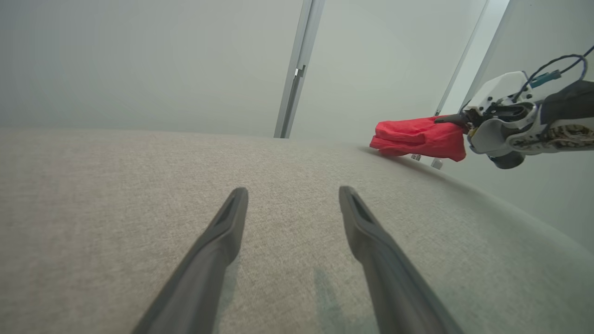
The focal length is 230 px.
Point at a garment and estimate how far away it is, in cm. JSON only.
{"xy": [417, 139], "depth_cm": 38.9}
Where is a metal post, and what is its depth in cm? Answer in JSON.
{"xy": [292, 83], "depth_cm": 70.8}
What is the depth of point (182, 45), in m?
0.497
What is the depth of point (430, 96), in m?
1.174
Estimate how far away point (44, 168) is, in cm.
14.4
